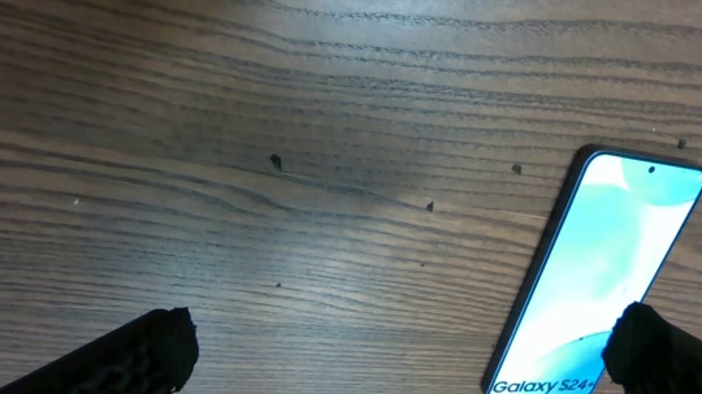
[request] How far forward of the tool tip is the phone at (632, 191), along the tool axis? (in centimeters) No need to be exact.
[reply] 11 cm
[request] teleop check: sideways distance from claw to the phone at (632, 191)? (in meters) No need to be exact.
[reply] 0.12 m right
